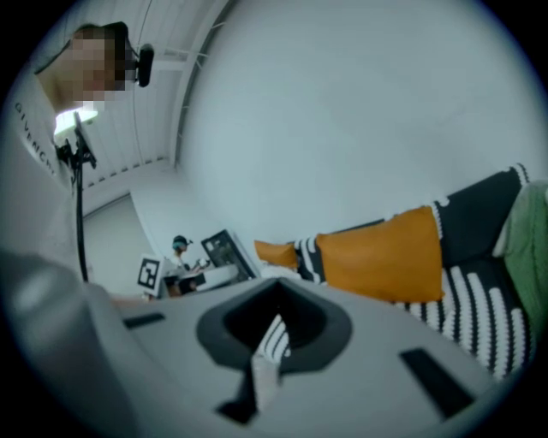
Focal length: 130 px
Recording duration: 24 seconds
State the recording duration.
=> 24 seconds
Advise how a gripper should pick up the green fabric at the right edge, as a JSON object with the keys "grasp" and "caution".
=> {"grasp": "pinch a loose fold and lift slowly", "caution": "avoid snagging the material underneath"}
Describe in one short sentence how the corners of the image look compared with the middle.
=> The corners are black, with the scene visible inside a rounded fisheye view.
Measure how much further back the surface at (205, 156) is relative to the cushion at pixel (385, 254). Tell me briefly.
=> Just about 1008mm.
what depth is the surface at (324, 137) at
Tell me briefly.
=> Estimated at 573mm.
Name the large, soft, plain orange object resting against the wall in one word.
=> Cushion
